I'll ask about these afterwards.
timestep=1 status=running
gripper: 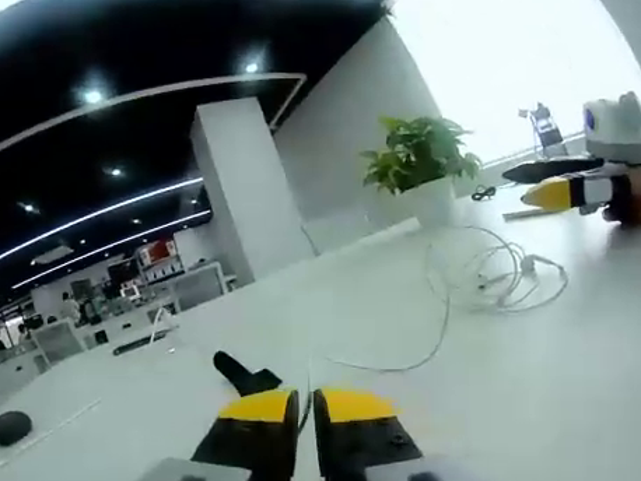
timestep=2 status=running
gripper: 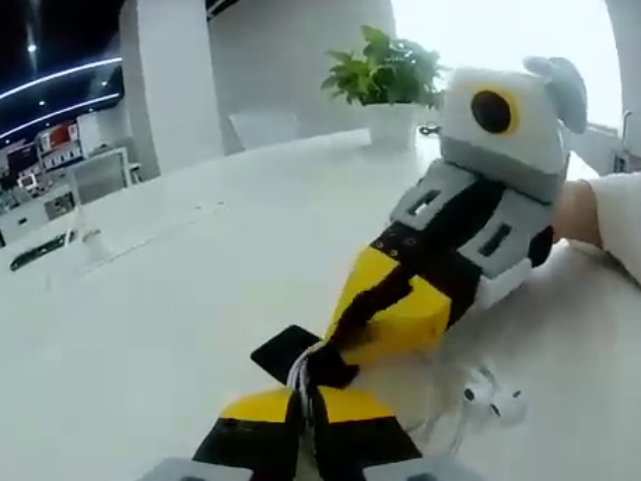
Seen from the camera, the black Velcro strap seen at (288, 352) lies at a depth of 0.15 meters.
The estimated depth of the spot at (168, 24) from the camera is 1.85 meters.
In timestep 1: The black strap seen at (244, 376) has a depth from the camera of 0.23 meters.
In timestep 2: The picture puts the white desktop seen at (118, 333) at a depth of 0.17 meters.
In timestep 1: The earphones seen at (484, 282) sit 0.27 meters from the camera.
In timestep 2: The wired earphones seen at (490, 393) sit 0.11 meters from the camera.
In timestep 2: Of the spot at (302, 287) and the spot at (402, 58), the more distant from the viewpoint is the spot at (402, 58).
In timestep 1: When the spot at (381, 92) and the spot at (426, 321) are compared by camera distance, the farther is the spot at (381, 92).
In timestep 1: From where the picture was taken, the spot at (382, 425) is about 0.08 meters away.
